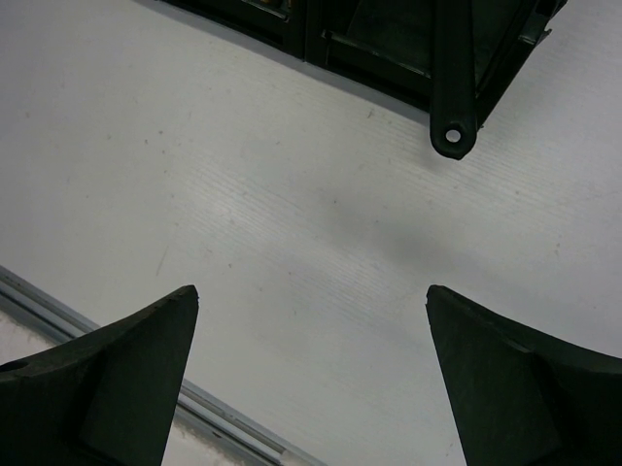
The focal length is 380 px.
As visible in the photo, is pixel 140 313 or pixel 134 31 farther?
pixel 134 31

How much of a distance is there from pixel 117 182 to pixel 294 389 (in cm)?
22.9

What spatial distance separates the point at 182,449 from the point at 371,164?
29.4cm

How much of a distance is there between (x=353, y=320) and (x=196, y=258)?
0.14 meters

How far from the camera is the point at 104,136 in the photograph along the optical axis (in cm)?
32.0

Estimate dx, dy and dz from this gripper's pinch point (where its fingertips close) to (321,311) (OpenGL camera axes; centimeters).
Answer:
(0.6, -3.5, -14.8)

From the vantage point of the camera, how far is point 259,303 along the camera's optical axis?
0.31 metres

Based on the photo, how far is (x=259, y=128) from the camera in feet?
0.95

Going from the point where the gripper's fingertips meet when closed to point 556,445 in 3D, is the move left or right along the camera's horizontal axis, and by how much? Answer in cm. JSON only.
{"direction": "right", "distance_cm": 4.7}

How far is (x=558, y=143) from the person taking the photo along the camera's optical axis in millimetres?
246

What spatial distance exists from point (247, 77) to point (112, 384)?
0.828ft

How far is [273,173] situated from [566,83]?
0.20 meters

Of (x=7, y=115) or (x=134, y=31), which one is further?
(x=7, y=115)

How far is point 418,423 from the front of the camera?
0.29 m

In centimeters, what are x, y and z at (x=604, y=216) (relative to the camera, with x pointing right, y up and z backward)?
(18.7, 1.2, -24.5)

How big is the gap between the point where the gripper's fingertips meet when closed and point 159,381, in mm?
60

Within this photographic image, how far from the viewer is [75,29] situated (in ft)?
1.03

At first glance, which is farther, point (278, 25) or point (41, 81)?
point (41, 81)

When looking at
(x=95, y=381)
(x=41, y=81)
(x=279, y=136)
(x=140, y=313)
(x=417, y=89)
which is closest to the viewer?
(x=95, y=381)

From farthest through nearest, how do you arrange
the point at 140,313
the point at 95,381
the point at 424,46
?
the point at 424,46 > the point at 140,313 > the point at 95,381

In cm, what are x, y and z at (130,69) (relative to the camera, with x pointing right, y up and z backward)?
(-15.0, 13.5, -30.7)

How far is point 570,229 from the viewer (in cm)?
25.0

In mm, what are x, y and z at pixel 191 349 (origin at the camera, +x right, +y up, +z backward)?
(-106, -97, -327)

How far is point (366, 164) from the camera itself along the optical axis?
27.5 centimetres

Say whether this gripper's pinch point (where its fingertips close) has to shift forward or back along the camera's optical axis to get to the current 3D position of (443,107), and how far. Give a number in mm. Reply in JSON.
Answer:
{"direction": "forward", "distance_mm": 59}

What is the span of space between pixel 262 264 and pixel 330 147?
0.344ft

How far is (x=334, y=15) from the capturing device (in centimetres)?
22.9
